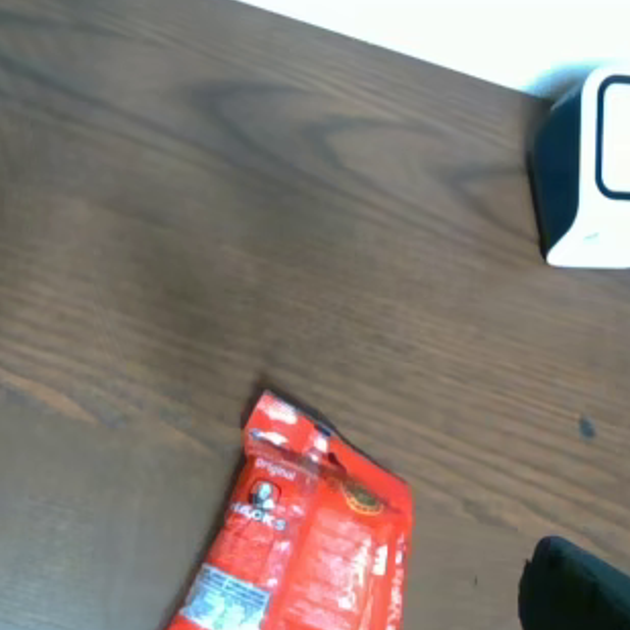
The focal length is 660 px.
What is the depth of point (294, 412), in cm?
41.9
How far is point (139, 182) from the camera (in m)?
0.467
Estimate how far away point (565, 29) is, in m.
0.482
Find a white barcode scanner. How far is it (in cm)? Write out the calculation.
Pixel: (612, 153)
Edges: (610, 68), (610, 268)
Apparent size = 268 - 68 = 200 px
Physical size ≈ 14.2 cm
Distance = focal length * physical size / apparent size = 660 * 14.2 / 200 = 46.9 cm
